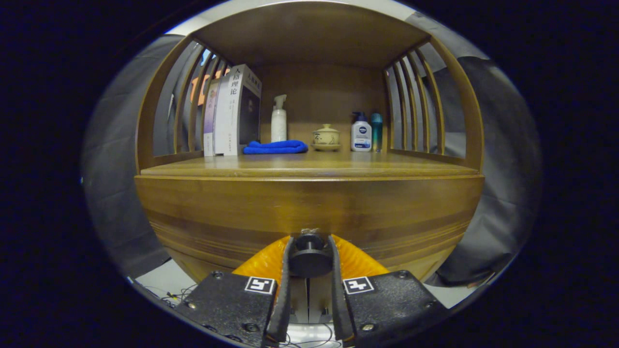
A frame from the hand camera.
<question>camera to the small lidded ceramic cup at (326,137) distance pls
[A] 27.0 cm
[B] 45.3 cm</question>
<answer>[B] 45.3 cm</answer>
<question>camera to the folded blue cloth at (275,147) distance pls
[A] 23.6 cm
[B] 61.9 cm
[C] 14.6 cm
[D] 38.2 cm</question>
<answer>[D] 38.2 cm</answer>
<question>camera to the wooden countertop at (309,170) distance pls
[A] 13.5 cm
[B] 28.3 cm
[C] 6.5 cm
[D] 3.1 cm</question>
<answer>[A] 13.5 cm</answer>
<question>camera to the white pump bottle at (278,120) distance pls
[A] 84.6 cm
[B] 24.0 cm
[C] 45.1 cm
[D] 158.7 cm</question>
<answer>[C] 45.1 cm</answer>
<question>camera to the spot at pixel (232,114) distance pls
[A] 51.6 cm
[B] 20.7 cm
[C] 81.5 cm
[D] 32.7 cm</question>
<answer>[D] 32.7 cm</answer>
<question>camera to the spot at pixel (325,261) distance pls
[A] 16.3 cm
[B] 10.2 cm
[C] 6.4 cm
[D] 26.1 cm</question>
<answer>[B] 10.2 cm</answer>
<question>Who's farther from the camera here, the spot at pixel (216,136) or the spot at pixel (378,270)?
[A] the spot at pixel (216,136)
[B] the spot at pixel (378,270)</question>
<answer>[A] the spot at pixel (216,136)</answer>
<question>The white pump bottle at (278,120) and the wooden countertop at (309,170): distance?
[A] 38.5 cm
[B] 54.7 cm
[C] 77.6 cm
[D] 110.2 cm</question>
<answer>[A] 38.5 cm</answer>
